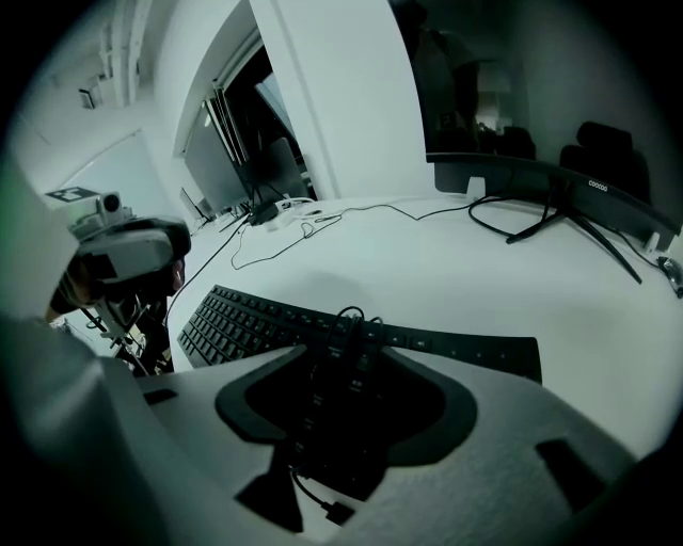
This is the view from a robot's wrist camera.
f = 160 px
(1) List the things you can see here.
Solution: There is a black keyboard, a monitor on a stand, several cables, a white desk, and a grey and black device on the left.
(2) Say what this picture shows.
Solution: A wide-angle view from a gripper or wrist camera shows a white desk with a black keyboard, a dark monitor and some loose cables.
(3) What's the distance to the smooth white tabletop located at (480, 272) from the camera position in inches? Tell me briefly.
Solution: Roughly 6.5 inches.
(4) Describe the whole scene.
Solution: A black keyboard lies on a white desk, partly hidden behind the grey and black gripper in the foreground. A dark monitor stands on the right, with black cables running across the desk, and a grey and black device with a black-and-white marker is on the left. The room behind has white walls, and more screens stand further back.
